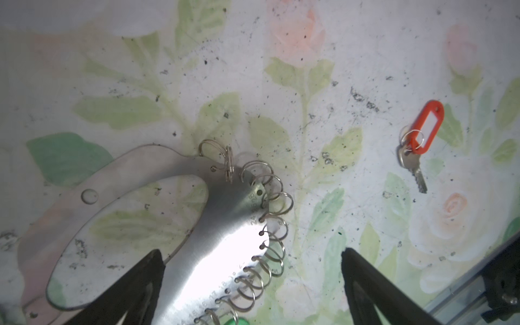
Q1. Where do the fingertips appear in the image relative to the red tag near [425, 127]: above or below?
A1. below

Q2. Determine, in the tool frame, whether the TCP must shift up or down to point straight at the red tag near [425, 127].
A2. up

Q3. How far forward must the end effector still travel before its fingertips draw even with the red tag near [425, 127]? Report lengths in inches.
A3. ~3.6 in

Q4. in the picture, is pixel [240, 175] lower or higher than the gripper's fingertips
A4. higher

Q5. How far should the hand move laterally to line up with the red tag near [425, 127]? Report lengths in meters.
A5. 0.153 m to the right

